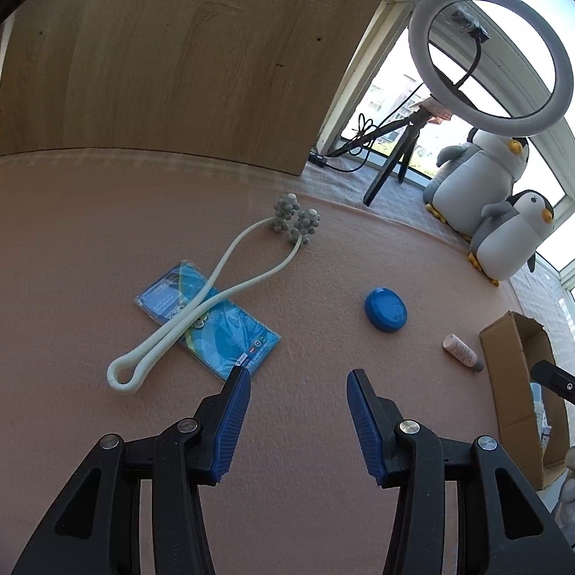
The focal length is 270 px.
Query: I'm wondering whether the round blue tin is less wide than 8 cm. Answer in JSON.
Result: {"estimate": true}
Query: Of the round blue tin and the white neck massager, which has the smaller depth? Answer in JSON.
Result: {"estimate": "white neck massager"}
Query: Looking at this photo, is the small pink bottle or the blue packet farther from where the picture was taken? Answer in JSON.
Result: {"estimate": "small pink bottle"}
